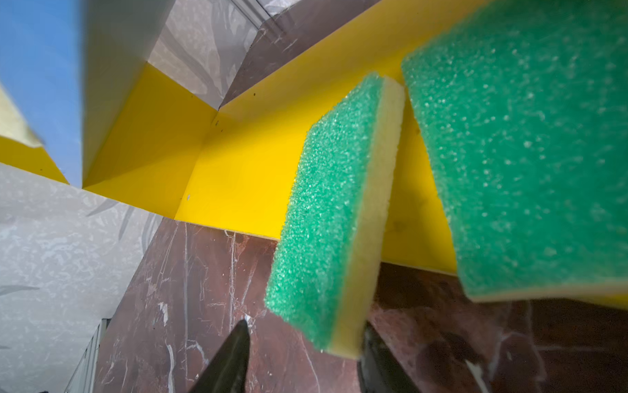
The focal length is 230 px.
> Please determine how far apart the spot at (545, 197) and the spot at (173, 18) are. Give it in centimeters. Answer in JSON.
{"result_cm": 58.7}
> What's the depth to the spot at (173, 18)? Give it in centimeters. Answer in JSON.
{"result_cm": 43.1}
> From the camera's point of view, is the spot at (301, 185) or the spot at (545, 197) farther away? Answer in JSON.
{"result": "spot at (301, 185)"}
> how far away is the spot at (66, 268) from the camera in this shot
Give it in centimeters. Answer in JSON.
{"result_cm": 43.9}
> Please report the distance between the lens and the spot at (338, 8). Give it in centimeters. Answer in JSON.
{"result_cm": 27.4}
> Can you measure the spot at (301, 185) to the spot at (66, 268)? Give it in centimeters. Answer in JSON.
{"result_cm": 59.4}
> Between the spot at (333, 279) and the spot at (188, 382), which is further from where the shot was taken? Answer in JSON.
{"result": "spot at (188, 382)"}
